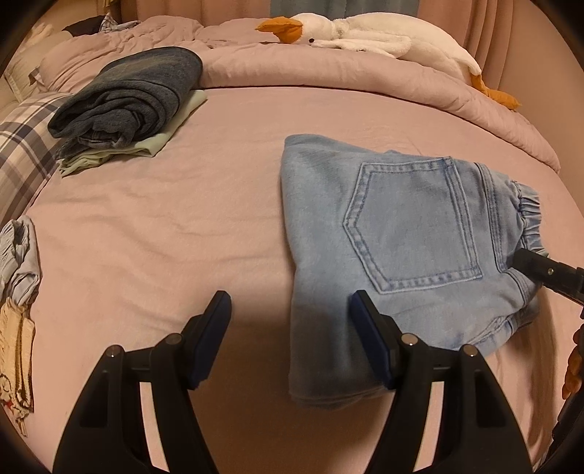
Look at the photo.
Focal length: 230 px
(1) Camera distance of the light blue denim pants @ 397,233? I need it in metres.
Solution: 0.140 m.
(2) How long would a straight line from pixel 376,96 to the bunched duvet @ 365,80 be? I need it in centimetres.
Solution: 3.8 cm.
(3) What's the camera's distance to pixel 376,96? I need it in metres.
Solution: 0.339 m.
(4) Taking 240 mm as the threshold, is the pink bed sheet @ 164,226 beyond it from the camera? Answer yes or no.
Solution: No.
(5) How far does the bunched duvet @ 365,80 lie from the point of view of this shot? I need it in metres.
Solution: 0.323 m.
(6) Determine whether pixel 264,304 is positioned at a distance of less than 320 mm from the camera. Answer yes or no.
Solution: Yes.
